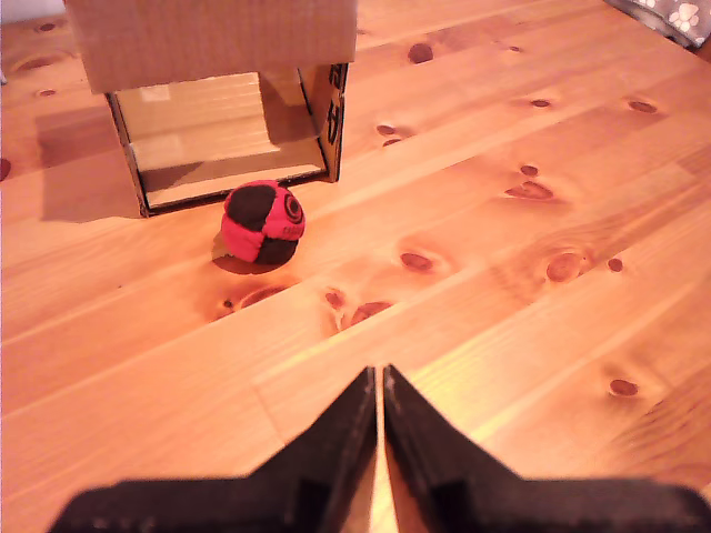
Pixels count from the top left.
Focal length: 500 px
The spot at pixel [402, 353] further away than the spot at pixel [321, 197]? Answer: No
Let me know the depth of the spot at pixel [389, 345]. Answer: 12.2 inches
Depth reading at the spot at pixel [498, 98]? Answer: 18.5 inches
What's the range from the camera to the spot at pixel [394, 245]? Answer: 14.0 inches
